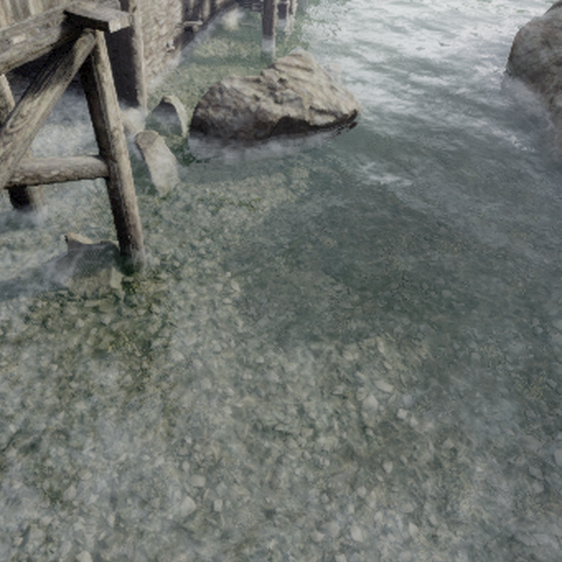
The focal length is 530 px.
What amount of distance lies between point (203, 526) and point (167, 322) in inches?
127

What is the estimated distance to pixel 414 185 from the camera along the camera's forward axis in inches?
486

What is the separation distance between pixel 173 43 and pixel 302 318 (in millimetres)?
9361

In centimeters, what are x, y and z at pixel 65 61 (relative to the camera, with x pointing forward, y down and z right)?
(613, -271, -268)

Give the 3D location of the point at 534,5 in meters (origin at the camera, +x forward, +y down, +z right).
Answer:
(21.96, -11.51, 10.45)

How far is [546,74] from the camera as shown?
14.4m

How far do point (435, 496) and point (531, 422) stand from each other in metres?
2.04

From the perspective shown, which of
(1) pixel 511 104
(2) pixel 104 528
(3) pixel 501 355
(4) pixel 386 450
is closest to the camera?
(2) pixel 104 528

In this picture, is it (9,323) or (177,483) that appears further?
(9,323)

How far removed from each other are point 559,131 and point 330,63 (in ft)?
20.6

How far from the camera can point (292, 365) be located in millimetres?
8449

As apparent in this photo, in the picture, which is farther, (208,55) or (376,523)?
(208,55)

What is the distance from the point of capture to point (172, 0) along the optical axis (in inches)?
519

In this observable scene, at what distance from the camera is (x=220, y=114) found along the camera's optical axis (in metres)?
11.2

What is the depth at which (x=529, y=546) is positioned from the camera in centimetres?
704

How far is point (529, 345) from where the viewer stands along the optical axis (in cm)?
933

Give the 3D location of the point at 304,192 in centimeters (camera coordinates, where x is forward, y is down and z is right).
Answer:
(1165, -201, 46)

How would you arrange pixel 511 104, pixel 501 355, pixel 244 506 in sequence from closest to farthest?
pixel 244 506, pixel 501 355, pixel 511 104

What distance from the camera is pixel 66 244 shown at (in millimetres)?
9467

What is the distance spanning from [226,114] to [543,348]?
24.8ft

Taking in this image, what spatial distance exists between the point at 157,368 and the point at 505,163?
1003cm

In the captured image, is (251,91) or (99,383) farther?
(251,91)

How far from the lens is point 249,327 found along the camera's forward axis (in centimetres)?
882
